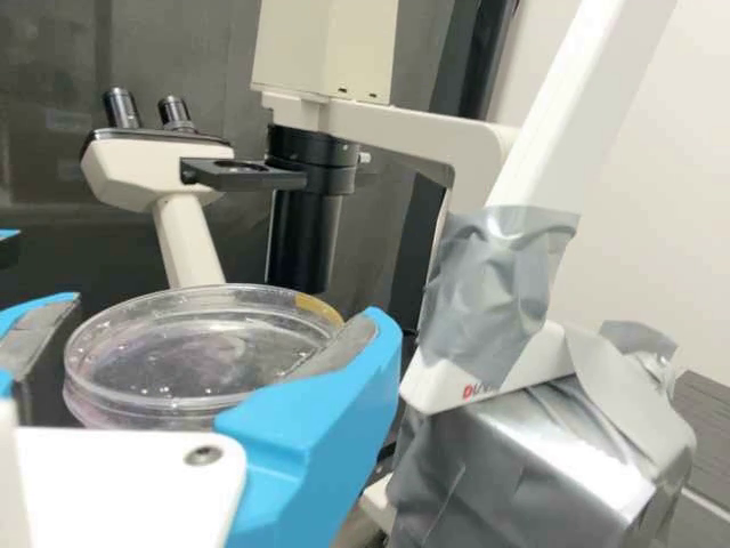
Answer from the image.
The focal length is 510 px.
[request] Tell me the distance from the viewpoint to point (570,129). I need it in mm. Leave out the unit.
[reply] 191
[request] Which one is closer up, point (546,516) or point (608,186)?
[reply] point (546,516)
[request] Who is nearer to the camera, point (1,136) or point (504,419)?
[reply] point (504,419)
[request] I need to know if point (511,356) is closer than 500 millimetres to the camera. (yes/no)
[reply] yes
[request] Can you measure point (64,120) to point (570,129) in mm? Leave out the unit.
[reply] 625
